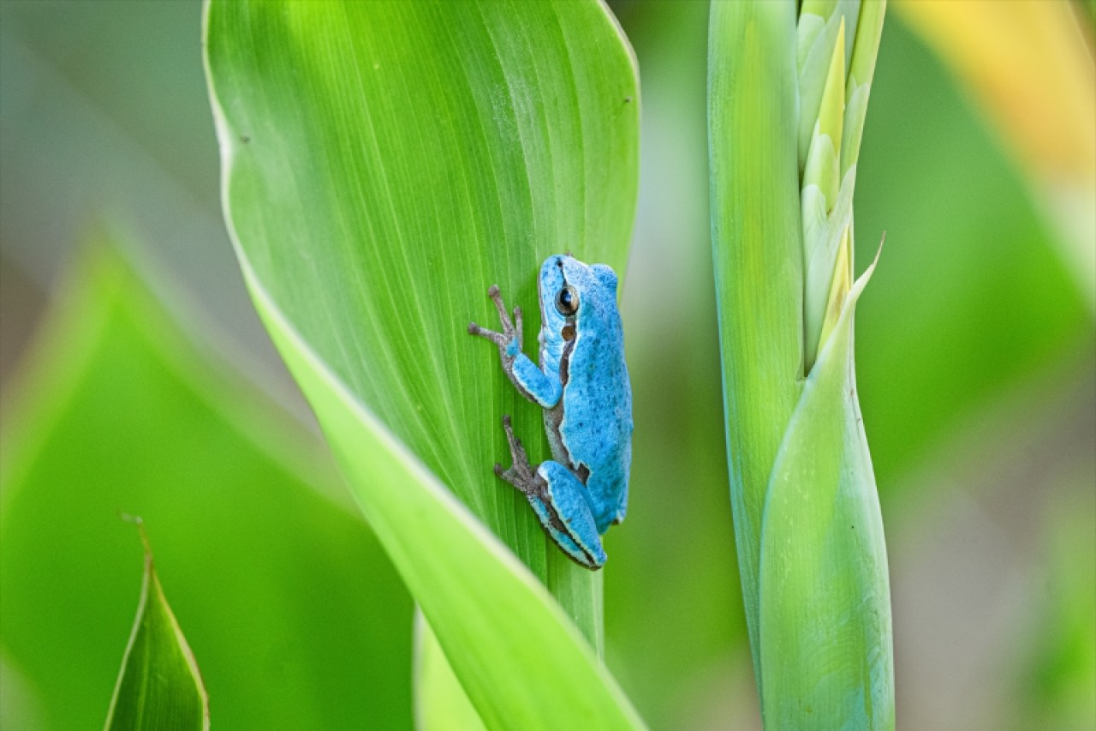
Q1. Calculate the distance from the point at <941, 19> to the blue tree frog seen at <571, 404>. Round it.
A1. 7 centimeters.

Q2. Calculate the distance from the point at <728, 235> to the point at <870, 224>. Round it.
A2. 4 centimeters.

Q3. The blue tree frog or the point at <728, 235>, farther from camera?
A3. The blue tree frog.

